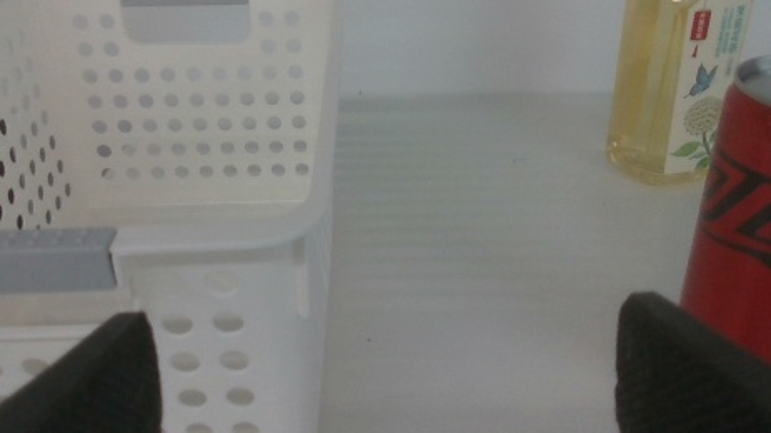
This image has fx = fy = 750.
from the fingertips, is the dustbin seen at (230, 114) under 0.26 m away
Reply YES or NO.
NO
